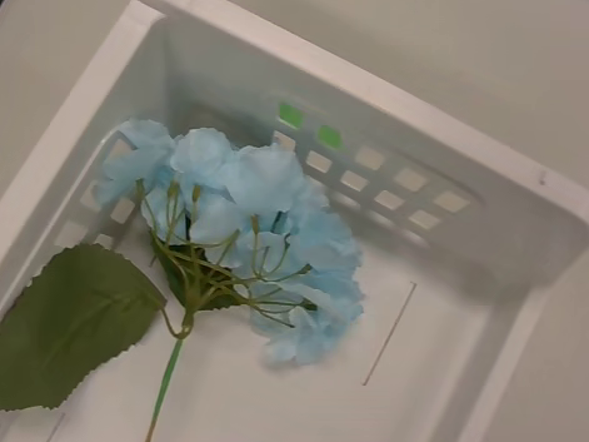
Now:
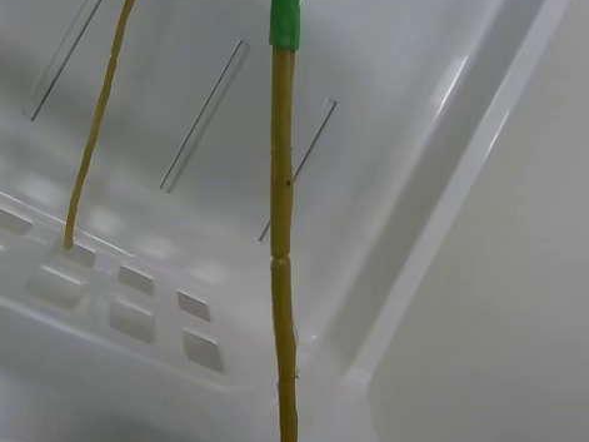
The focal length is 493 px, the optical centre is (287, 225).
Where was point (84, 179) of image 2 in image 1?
out of view
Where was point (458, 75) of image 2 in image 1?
out of view
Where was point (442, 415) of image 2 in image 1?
out of view
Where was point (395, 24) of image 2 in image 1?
out of view
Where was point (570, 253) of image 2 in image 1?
out of view
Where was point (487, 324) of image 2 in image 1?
out of view
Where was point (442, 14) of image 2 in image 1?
out of view
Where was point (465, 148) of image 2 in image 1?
out of view
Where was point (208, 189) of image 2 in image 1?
out of view
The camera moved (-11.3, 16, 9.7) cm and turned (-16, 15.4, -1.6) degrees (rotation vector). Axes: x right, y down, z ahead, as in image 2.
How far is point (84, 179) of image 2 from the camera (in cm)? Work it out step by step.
Same point in image 1: out of view, so can't triangulate
Depth by eye ≈ 20.3 cm
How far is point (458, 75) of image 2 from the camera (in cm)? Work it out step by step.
Same point in image 1: out of view, so can't triangulate
Depth by eye ≈ 24.9 cm
